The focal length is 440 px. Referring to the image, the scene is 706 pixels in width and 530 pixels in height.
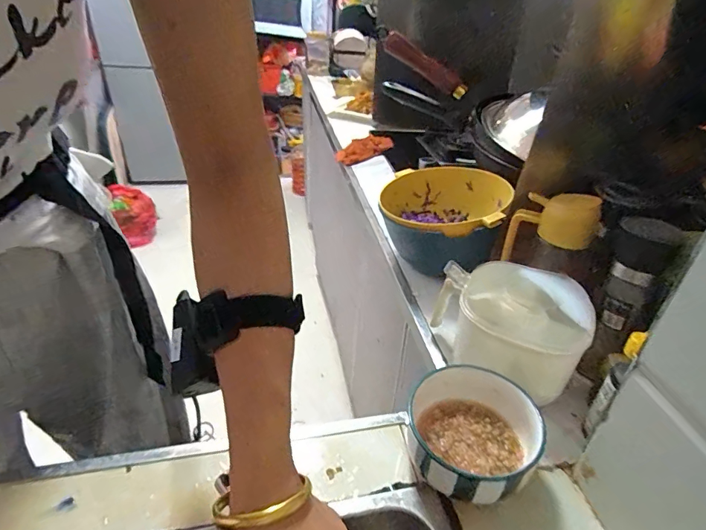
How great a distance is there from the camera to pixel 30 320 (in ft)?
1.330

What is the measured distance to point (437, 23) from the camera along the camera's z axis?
1360 mm

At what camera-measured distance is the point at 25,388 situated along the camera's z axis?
45.4cm

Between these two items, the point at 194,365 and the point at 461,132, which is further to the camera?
the point at 461,132

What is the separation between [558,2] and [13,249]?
0.960 meters

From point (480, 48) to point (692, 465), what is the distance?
45.75 inches

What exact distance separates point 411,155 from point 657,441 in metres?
0.990

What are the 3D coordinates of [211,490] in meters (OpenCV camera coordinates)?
(-0.121, 0.196, 0.388)

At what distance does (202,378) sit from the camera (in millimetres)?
327

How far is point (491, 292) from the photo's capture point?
0.479m

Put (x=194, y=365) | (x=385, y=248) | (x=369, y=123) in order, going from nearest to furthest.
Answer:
(x=194, y=365)
(x=385, y=248)
(x=369, y=123)

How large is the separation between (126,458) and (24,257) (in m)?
0.190

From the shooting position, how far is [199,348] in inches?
12.90

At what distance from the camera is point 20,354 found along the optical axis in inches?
16.32

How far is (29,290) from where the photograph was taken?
393mm

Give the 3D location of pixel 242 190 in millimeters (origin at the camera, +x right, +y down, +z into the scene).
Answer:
(-73, -51, 305)

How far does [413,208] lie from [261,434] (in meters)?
0.526

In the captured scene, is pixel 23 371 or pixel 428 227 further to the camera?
pixel 428 227

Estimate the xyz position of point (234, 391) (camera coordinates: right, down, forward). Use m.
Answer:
(-0.076, 0.084, 0.293)

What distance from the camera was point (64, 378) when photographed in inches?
19.45

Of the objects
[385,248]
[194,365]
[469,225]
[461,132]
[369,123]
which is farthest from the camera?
[369,123]

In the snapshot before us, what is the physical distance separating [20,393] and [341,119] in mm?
1125

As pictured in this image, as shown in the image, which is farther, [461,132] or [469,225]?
[461,132]
